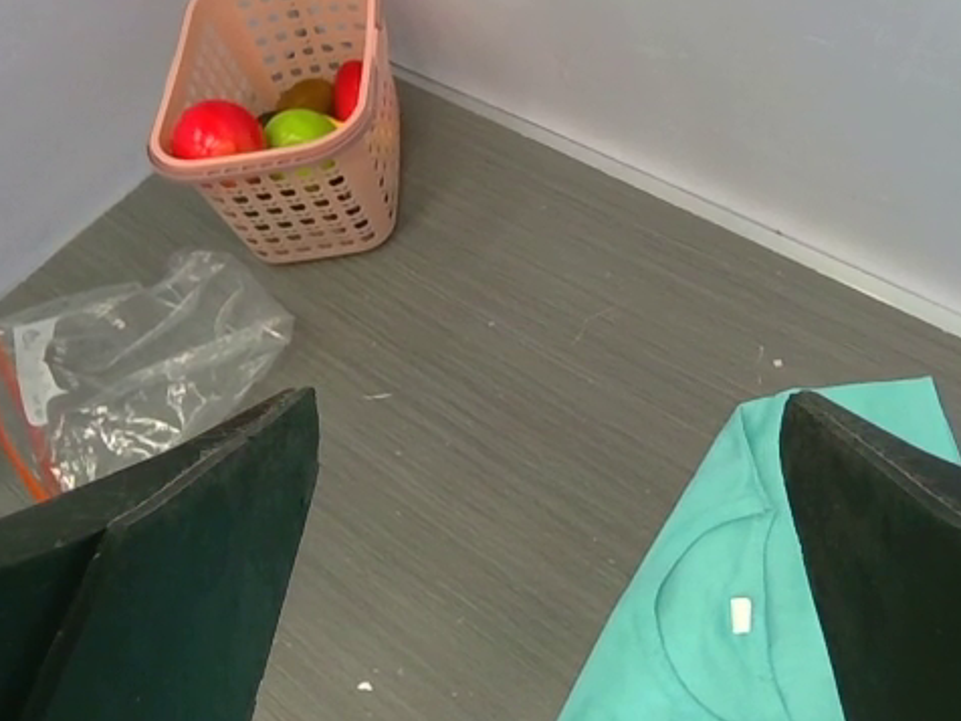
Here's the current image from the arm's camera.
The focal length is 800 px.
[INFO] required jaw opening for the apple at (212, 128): 7 cm.
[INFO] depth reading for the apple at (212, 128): 68 cm.
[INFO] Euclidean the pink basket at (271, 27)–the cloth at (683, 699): 76 cm.
